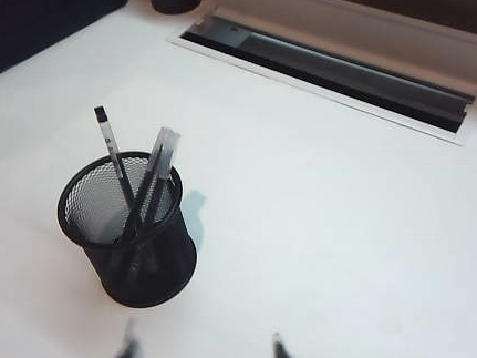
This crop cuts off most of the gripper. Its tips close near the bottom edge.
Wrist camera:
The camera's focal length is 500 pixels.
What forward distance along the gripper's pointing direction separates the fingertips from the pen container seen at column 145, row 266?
I'd say 21.5 centimeters.
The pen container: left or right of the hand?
Left for the pen container.
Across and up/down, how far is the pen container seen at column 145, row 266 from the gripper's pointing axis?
You'd move 7.5 centimeters to the left and 18.7 centimeters down.
